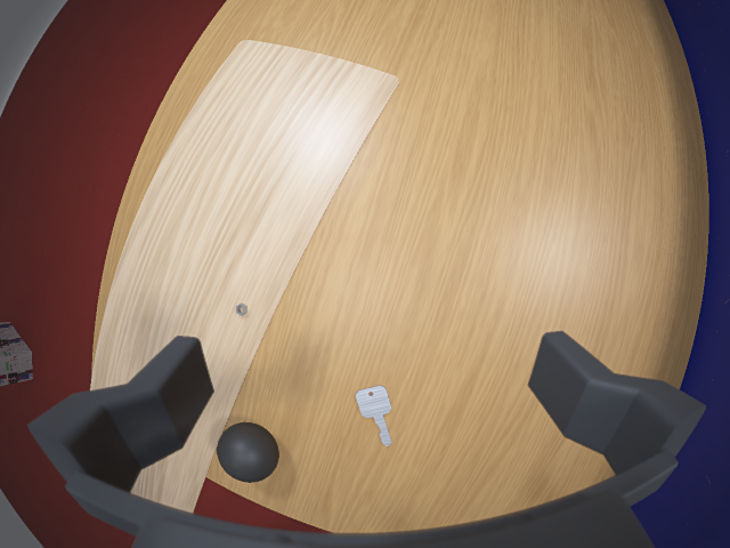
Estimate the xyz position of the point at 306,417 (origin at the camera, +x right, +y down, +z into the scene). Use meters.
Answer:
(-0.053, 0.129, 0.255)

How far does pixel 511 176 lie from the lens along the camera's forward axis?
24.5 cm

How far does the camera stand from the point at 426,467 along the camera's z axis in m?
0.242

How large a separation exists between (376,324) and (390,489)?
16.3 centimetres

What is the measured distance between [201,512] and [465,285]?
140.5cm

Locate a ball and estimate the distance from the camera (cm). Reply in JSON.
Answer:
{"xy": [248, 452], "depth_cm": 20.8}

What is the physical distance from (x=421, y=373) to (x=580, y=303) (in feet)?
0.524

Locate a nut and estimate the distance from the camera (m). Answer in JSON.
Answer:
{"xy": [238, 308], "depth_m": 0.261}

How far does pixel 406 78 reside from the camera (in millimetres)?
258

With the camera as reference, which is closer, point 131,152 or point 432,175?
point 432,175

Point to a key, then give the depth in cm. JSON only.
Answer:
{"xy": [375, 408], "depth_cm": 24.6}

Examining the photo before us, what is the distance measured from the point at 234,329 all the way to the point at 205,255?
0.250 feet

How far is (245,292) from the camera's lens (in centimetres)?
26.3

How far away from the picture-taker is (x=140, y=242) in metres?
0.279

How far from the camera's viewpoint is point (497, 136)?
0.811 feet

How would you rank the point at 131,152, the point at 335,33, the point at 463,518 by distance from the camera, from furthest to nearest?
the point at 131,152 > the point at 335,33 > the point at 463,518

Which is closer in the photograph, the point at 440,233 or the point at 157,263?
the point at 440,233

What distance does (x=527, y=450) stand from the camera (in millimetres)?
233

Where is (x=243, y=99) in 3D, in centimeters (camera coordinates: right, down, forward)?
(-12.8, -18.3, 27.3)

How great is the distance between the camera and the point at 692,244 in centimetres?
21.7
